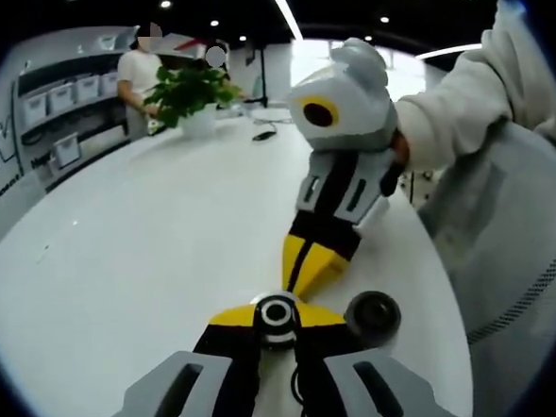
Q1. which one closer to camera, point 169,135 or point 352,227? Answer in a sentence.
A1. Pretty sure it's point 352,227.

Q2. which one closer to camera, point 292,305 or point 307,45? Answer in a sentence.
A2. Pretty sure it's point 292,305.

Q3. which one closer to camera, point 282,43 or point 272,125? Answer in a sentence.
A3. Pretty sure it's point 272,125.

Q4. What distance is point 205,302 from the camera at? Answer in a sentence.
A4. I'd say 143 millimetres.

